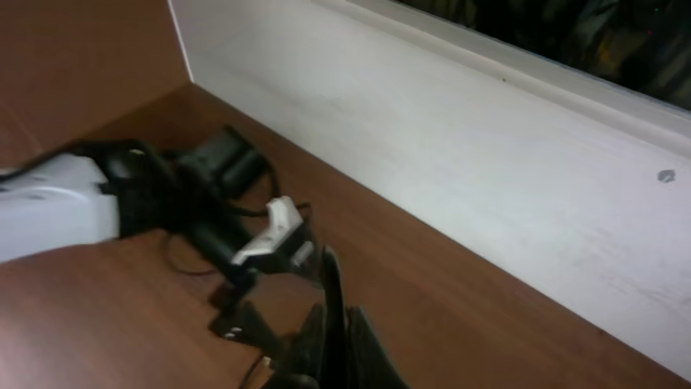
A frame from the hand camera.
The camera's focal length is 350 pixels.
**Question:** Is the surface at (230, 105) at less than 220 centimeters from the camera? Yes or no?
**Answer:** Yes.

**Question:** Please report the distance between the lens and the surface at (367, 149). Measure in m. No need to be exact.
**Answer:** Approx. 0.76 meters.

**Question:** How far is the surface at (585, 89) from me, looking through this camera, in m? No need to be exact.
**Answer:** Approx. 0.47 meters.

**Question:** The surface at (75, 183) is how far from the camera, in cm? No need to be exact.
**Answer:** Approx. 26 centimeters.

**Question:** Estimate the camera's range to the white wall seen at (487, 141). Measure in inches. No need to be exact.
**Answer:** Approx. 23 inches.

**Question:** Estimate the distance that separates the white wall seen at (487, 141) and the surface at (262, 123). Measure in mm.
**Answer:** Approx. 602 millimeters.

